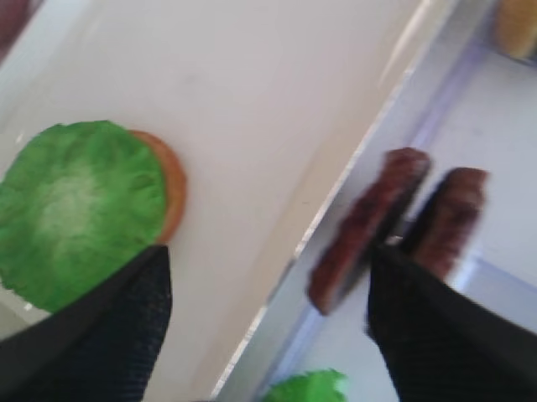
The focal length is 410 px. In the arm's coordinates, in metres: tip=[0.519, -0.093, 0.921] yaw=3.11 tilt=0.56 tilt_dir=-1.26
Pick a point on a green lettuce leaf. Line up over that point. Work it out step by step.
Green lettuce leaf: at (315, 385)
Where the gripper would land: (313, 259)
Gap right in the image ≈ 0.005 m
Gap up in the image ≈ -0.059 m
Image right, in the arm's axes = (cos(yaw), sin(yaw)) = (cos(3.11), sin(3.11)) = (-1.000, 0.032)
Image up, in the arm's axes = (-sin(yaw), cos(yaw)) = (-0.032, -1.000)
Move = gap right × image right + gap up × image up = 0.005 × (-1.000, 0.032) + (-0.059) × (-0.032, -1.000) = (-0.003, 0.059) m
Goal = tip + move = (0.519, -0.093) + (-0.003, 0.059) = (0.516, -0.034) m
Length of the move = √((-0.003)² + 0.059²) = 0.059 m
Already lined up (within 0.02 m)? 0.059 ≥ 0.02, so no
